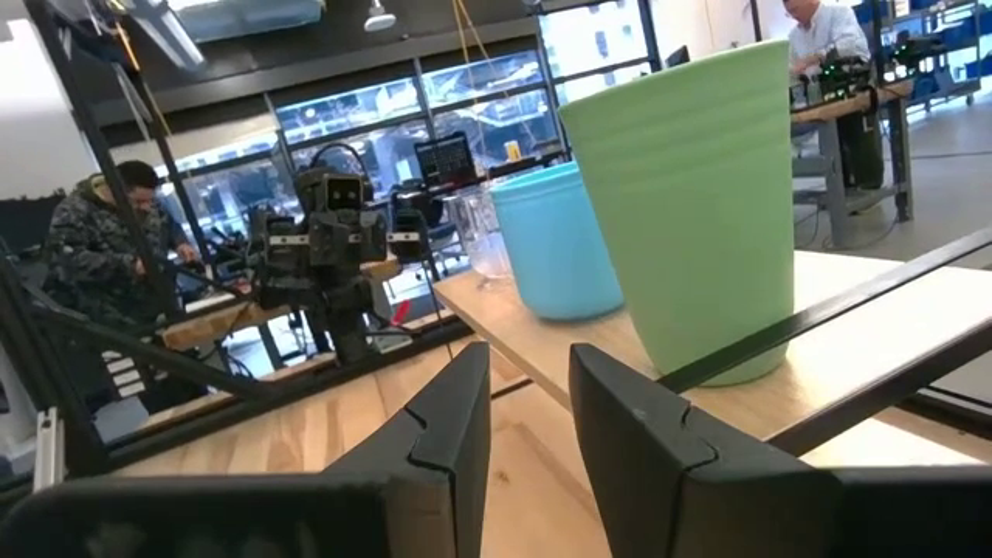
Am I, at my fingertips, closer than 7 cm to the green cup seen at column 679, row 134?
no
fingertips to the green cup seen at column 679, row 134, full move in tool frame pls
5.1 cm right; 4.2 cm up; 7.8 cm forward
